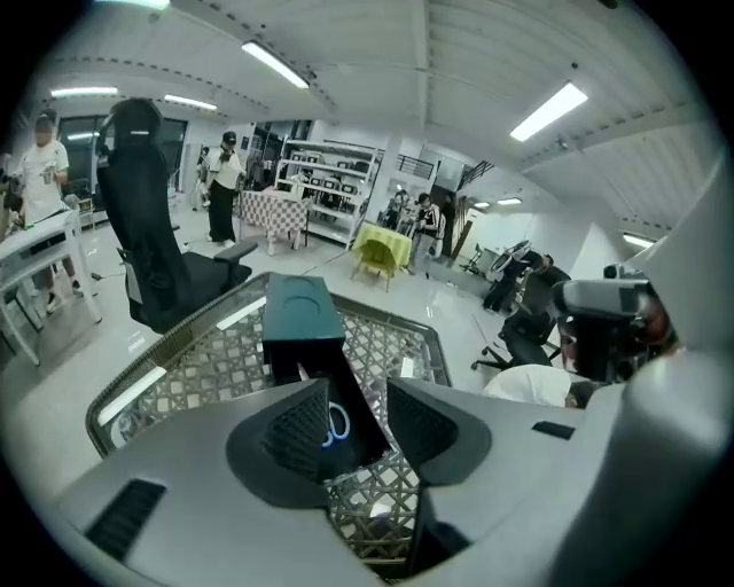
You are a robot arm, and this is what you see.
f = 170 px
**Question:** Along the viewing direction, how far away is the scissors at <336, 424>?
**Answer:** 0.25 m.

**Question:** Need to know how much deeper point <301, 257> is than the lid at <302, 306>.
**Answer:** 2.04 m.

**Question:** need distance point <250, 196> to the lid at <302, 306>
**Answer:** 2.45 m.

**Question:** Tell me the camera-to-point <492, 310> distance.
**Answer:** 2.81 m.

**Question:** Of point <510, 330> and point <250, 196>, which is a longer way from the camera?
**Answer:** Point <250, 196>.

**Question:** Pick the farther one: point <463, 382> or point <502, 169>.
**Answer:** Point <502, 169>.

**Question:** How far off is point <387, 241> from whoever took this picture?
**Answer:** 1.76 m.

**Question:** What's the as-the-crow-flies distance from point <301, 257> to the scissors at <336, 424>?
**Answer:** 2.44 m.

